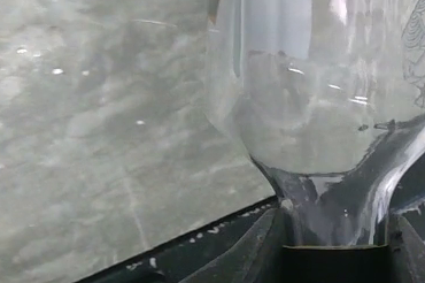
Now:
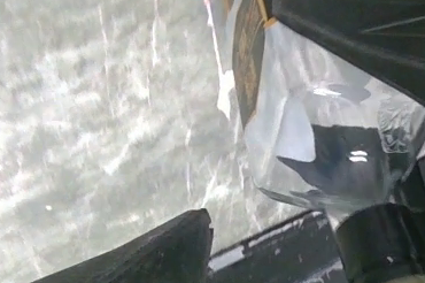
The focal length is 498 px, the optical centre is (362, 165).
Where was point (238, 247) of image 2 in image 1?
hidden
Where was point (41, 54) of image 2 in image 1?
out of view
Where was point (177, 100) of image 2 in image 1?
out of view
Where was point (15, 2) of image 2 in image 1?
out of view
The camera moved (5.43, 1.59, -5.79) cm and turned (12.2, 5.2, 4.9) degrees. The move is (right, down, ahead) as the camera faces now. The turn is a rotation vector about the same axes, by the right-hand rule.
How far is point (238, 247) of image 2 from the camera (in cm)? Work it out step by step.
In image 1: hidden, so can't triangulate
Depth ≈ 39.7 cm
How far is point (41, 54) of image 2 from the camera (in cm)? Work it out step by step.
In image 1: out of view, so can't triangulate
Depth ≈ 27.0 cm
